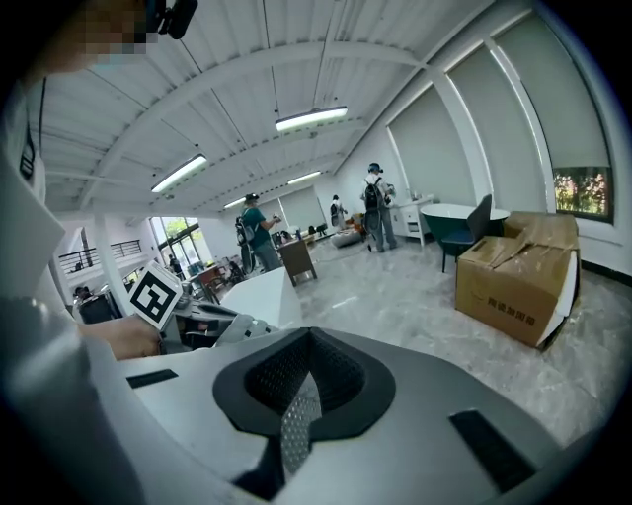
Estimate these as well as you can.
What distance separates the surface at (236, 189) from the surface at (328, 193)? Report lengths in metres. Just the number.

3.15

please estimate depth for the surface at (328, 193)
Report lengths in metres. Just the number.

5.12

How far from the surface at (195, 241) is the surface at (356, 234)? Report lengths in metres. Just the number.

5.13

